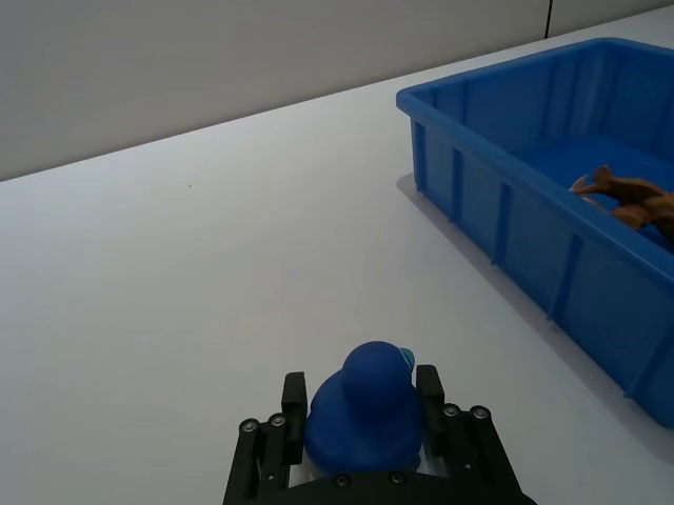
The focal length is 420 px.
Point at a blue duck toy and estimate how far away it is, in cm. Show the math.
Pixel: (363, 422)
Endpoints: (310, 409), (419, 404)
Size in the image = √((419 − 310)² + (409 − 404)²) = 109 px
Actual size ≈ 4.2 cm
Distance from the camera = focal length × actual size ÷ size in the image = 420 × 4.2 ÷ 109 = 16.2 cm
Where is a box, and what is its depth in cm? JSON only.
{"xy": [495, 79], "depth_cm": 28.0}
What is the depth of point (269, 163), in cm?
35.8
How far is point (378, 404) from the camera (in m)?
0.149
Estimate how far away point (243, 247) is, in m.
0.269
